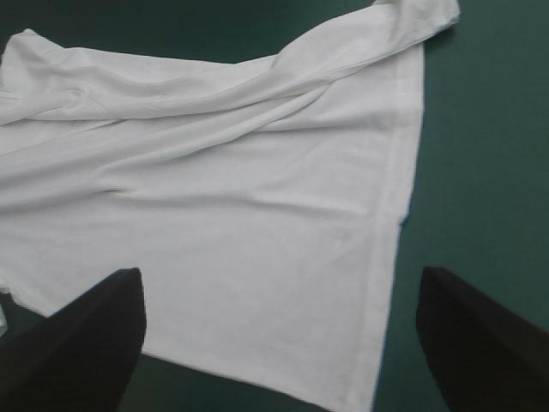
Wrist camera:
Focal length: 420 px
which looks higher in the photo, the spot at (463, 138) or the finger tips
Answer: the spot at (463, 138)
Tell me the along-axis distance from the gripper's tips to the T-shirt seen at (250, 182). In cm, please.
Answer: 30.6
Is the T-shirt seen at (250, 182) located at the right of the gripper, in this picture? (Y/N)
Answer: N
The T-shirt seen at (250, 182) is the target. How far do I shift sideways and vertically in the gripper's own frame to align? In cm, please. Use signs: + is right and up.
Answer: (-2.6, -7.8)
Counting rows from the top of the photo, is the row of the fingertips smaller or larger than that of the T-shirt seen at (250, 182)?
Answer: larger
